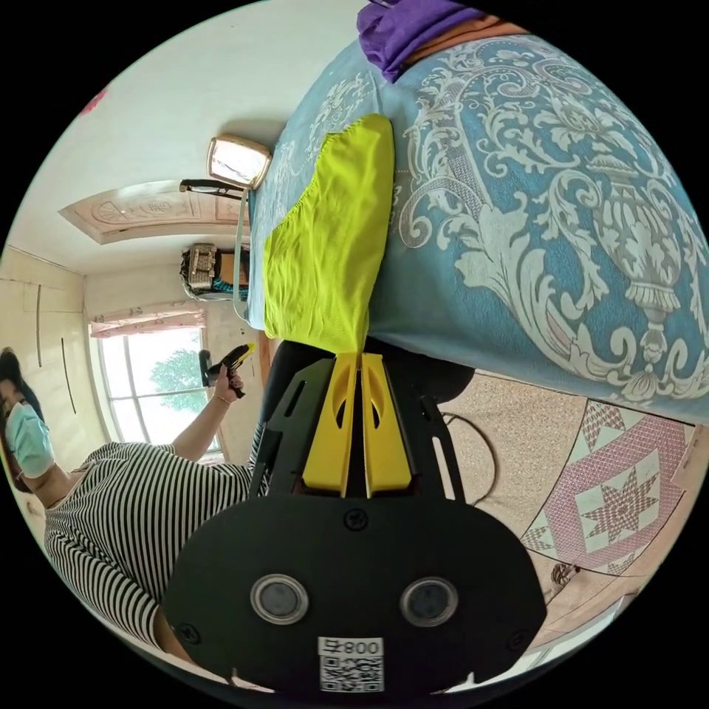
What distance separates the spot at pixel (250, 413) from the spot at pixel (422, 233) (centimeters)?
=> 450.5cm.
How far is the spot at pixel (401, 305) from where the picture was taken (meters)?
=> 0.231m.
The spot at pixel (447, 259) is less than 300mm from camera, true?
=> Yes.
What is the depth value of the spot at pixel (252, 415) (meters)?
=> 3.902m.
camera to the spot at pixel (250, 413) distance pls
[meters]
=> 3.870m.
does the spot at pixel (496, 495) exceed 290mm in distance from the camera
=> Yes.
